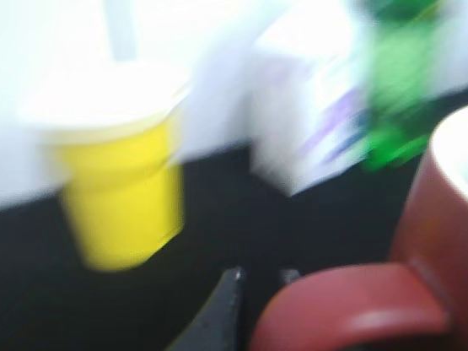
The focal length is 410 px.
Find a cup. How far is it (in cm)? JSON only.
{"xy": [108, 120], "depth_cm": 17.0}
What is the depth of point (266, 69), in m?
0.28
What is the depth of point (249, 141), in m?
0.34
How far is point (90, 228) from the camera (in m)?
0.21
